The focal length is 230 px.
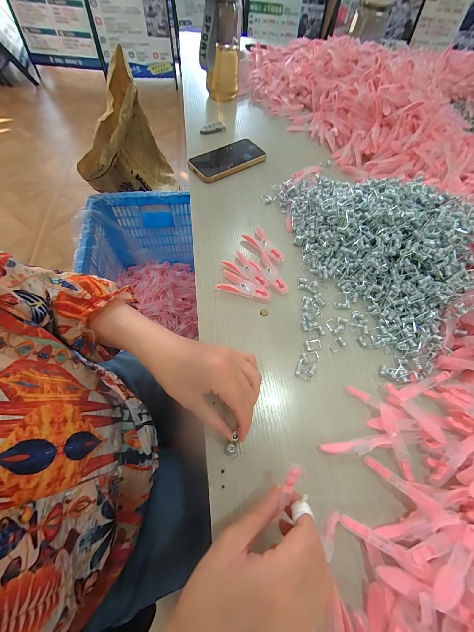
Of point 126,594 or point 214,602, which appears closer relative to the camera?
point 214,602

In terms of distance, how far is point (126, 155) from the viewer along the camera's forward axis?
3.560 ft

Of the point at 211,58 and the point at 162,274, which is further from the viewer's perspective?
the point at 162,274

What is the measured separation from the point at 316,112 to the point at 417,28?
86.76 inches

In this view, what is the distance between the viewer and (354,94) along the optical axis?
518mm

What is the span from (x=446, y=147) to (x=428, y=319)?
0.41 m

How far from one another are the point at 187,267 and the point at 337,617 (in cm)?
115.4

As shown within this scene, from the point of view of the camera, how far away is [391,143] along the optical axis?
49.5cm

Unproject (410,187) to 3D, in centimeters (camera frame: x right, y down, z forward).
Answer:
(27.2, -20.2, 36.6)

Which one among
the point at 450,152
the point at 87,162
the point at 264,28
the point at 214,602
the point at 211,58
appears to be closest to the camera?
the point at 214,602

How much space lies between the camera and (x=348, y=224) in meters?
0.36

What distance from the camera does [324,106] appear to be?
570 millimetres

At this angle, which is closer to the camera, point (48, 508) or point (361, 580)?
point (48, 508)

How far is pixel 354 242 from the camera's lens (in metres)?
0.36

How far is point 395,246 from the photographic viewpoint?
343 mm

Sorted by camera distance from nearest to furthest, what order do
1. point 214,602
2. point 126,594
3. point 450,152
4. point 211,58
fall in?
point 214,602 → point 126,594 → point 450,152 → point 211,58

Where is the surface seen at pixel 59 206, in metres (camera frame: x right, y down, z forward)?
(-1.052, -0.648, 1.385)

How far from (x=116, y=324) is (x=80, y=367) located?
7.8cm

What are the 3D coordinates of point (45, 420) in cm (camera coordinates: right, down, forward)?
(-16.7, 9.1, 20.4)

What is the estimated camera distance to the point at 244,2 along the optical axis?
1.61 meters

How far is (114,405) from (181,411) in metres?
0.17

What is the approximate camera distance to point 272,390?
291mm

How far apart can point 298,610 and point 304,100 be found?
2.902ft
